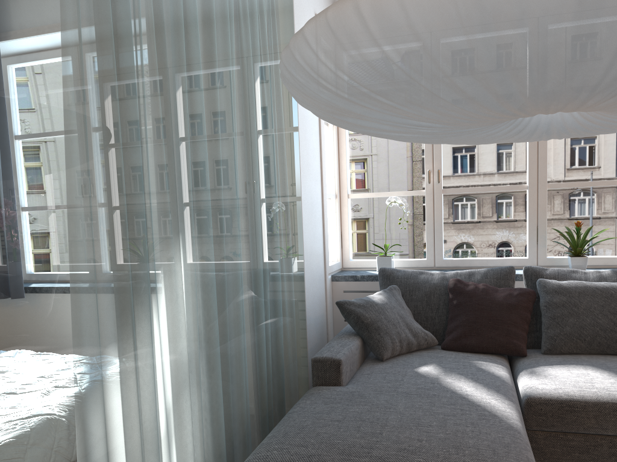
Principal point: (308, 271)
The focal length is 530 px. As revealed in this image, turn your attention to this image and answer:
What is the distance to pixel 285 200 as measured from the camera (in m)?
2.86

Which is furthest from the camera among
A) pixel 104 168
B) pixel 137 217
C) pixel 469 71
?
pixel 137 217

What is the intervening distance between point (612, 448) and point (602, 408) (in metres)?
0.17

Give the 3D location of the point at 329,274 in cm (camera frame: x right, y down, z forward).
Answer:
(15, 2, 374)

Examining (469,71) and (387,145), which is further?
(387,145)

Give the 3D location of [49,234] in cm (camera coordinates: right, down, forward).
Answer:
(-61, -8, 125)

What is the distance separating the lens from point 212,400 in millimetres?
2032

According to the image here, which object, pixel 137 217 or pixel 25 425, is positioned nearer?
pixel 25 425

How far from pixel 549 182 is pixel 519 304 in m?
55.5

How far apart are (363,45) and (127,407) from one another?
115cm

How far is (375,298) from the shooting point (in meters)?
3.10

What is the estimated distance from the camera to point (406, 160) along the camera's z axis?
5929 cm

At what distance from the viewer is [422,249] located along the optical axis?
59.1 meters

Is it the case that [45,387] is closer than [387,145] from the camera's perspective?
Yes

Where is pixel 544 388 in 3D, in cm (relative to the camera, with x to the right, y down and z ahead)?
(106, 53, 239)

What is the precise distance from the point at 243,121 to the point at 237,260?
616 mm

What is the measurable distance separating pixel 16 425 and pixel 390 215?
199ft

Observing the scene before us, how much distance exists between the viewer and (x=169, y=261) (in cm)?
175

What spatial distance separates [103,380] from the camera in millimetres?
1432

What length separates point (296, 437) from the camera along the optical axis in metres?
1.93

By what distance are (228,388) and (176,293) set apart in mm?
561

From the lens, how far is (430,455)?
174 cm

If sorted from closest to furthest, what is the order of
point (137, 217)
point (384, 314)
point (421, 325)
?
point (137, 217) < point (384, 314) < point (421, 325)
